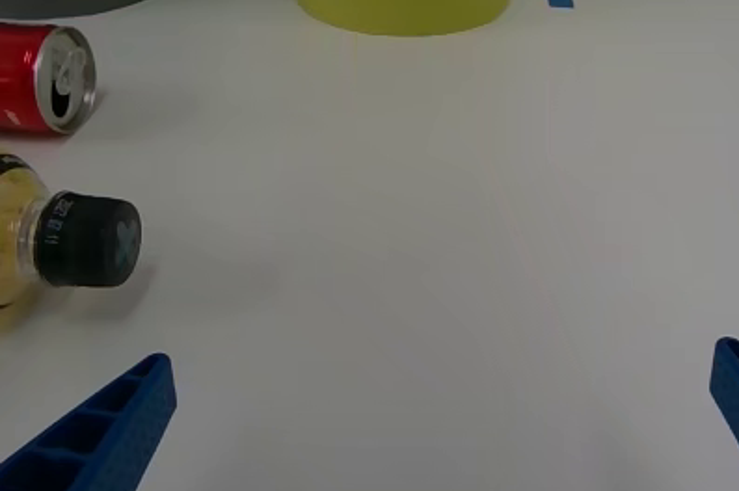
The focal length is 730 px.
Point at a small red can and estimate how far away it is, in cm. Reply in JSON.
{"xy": [43, 79], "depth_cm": 33.6}
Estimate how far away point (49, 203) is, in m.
0.237
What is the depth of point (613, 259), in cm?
30.0
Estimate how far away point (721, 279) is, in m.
0.293
